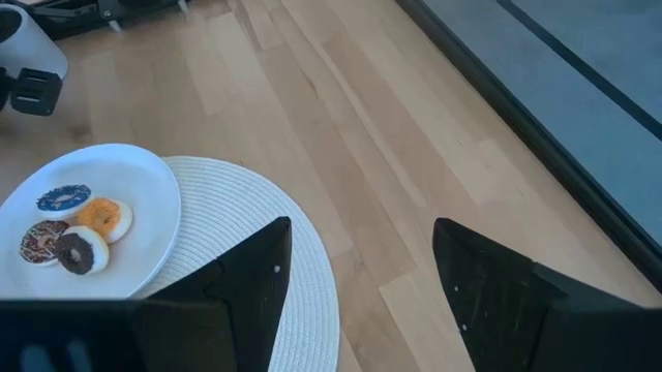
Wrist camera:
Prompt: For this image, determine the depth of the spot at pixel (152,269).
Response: 33.1 centimetres.

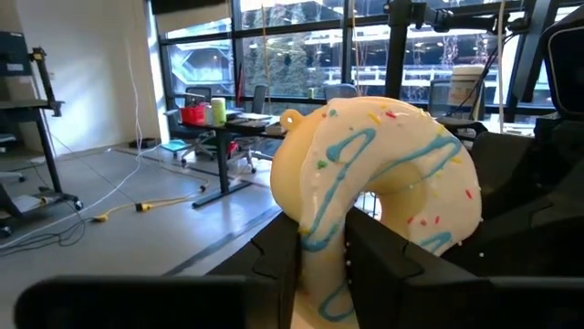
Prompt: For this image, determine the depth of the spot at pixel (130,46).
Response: 472.9 centimetres.

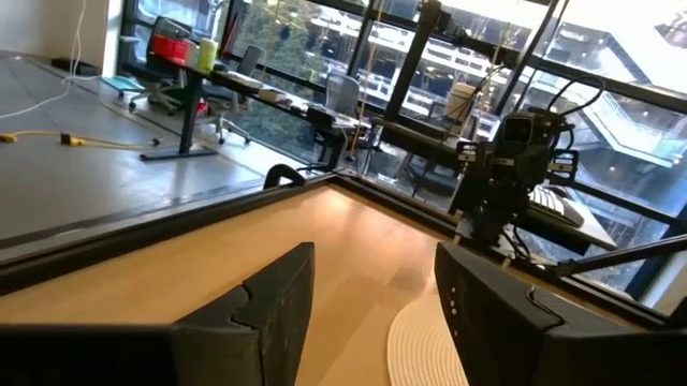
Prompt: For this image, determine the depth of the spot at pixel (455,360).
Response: 38.1 centimetres.

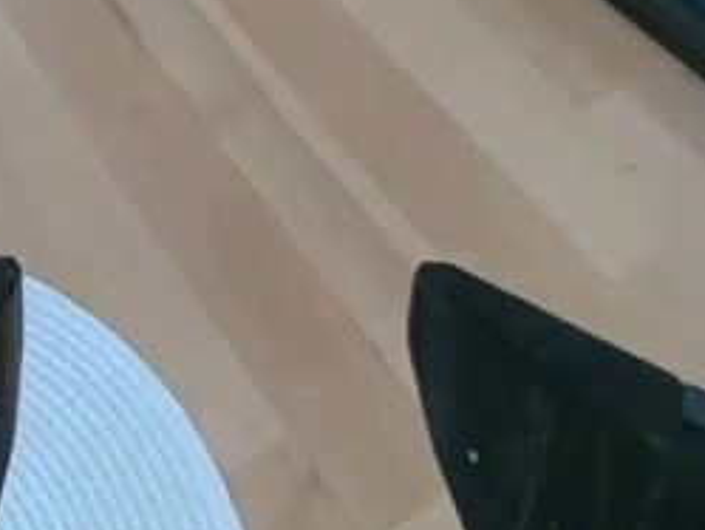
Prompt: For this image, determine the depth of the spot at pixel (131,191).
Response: 40.6 centimetres.

